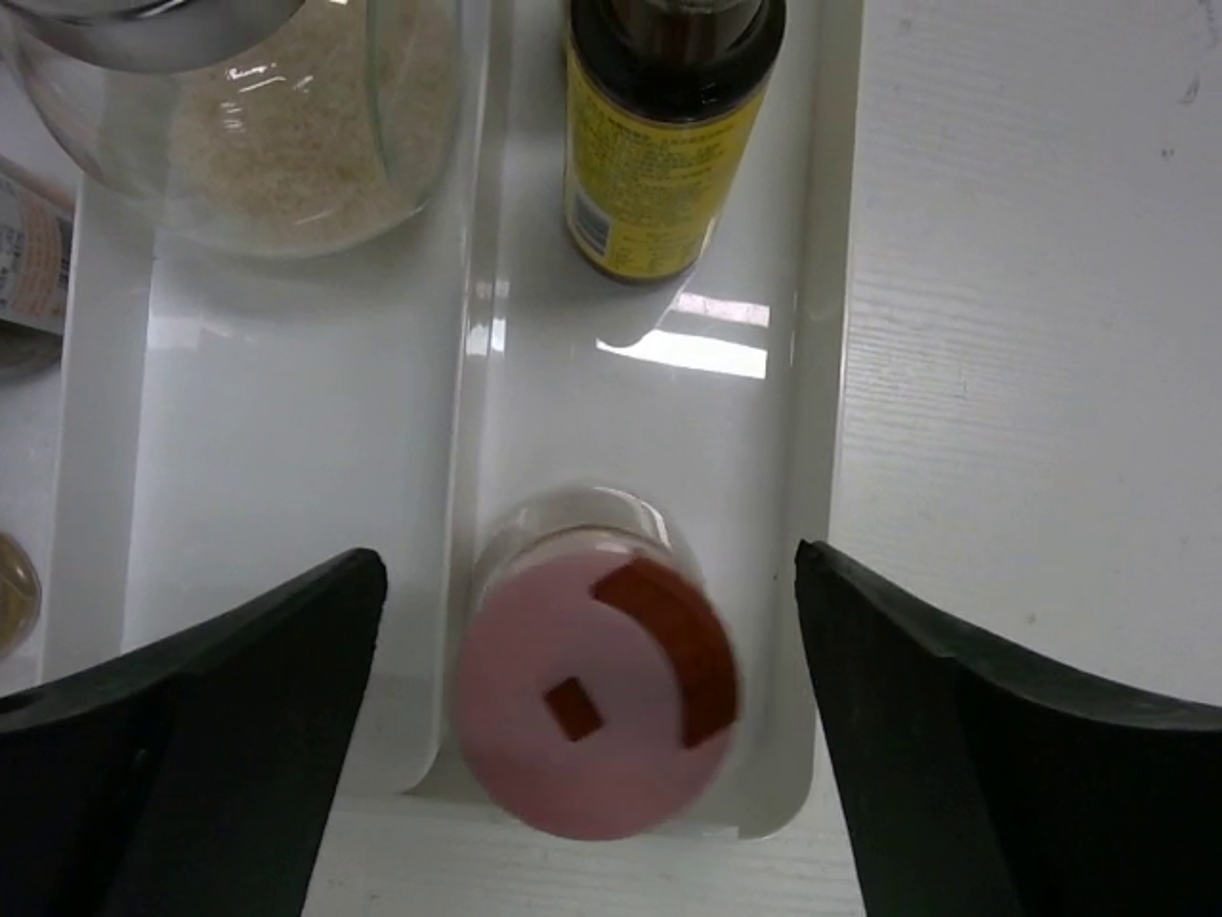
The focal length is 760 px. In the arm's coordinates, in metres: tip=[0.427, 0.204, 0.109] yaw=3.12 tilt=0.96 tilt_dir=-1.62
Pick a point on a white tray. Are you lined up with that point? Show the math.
White tray: at (270, 419)
Where the gripper would land, going straight down: (588, 561)
Offset right in the image: about -0.093 m
Offset up in the image: about 0.039 m
Image right, in the arm's axes = (cos(yaw), sin(yaw)) = (cos(3.12), sin(3.12)) = (-1.000, 0.022)
Image up, in the arm's axes = (-sin(yaw), cos(yaw)) = (-0.022, -1.000)
Move = offset right * image right + offset up * image up = -0.093 * (-1.000, 0.022) + 0.039 * (-0.022, -1.000) = (0.092, -0.041) m
Goal = tip + move = (0.427, 0.204) + (0.092, -0.041) = (0.519, 0.163) m
Length of the move = sqrt(0.092^2 + (-0.041)^2) = 0.101 m
Lined up (within 0.02 m)? 0.101 >= 0.02, so no
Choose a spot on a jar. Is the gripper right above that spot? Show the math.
Jar: at (294, 144)
Where the gripper would land, going straight down: (588, 561)
Offset right in the image: about -0.064 m
Offset up in the image: about 0.093 m
Image right, in the arm's axes = (cos(yaw), sin(yaw)) = (cos(3.12), sin(3.12)) = (-1.000, 0.022)
Image up, in the arm's axes = (-sin(yaw), cos(yaw)) = (-0.022, -1.000)
Move = offset right * image right + offset up * image up = -0.064 * (-1.000, 0.022) + 0.093 * (-0.022, -1.000) = (0.062, -0.094) m
Goal = tip + move = (0.427, 0.204) + (0.062, -0.094) = (0.489, 0.110) m
Length of the move = sqrt(0.062^2 + (-0.094)^2) = 0.113 m
Lined up (within 0.02 m)? 0.113 >= 0.02, so no
